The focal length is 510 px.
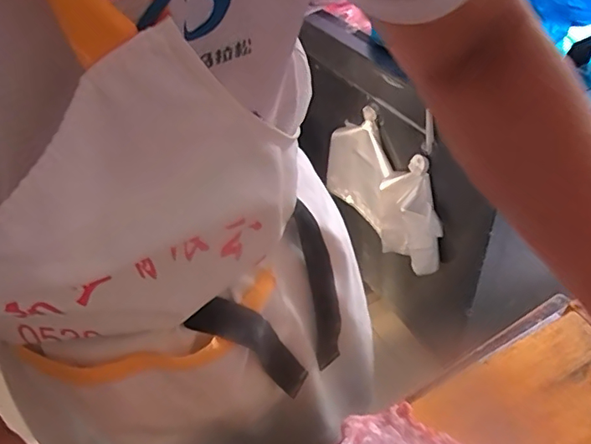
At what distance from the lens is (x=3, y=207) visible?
0.177 meters

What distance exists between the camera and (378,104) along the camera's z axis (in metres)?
1.110

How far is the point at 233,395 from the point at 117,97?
35.8cm

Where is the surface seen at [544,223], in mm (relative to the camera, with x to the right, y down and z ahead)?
(161, 1, 332)

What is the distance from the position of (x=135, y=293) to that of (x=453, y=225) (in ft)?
2.738

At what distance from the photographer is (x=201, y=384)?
45.2 cm

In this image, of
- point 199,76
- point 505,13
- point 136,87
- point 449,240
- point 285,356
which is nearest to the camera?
point 136,87

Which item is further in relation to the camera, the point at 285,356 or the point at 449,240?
the point at 449,240

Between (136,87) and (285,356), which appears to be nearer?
(136,87)

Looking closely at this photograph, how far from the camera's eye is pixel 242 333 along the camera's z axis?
0.430 m

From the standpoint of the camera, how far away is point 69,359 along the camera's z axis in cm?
40.1

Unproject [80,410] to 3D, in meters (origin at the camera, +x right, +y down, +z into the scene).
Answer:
(-0.188, 0.165, 0.450)

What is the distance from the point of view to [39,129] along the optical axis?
201 mm

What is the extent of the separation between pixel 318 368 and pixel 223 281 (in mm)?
257

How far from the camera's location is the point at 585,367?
525mm

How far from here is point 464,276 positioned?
1104 millimetres

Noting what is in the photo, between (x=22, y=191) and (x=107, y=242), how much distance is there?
8.2 centimetres

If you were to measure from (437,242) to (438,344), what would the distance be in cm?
37.5

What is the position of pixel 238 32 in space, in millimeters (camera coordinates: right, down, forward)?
(-26, -87, 236)

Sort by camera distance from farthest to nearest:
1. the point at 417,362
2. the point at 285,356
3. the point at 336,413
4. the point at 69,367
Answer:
the point at 417,362 → the point at 336,413 → the point at 285,356 → the point at 69,367

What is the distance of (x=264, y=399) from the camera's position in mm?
529

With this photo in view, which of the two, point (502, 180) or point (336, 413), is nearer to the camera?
point (502, 180)

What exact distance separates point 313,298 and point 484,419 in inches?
7.98
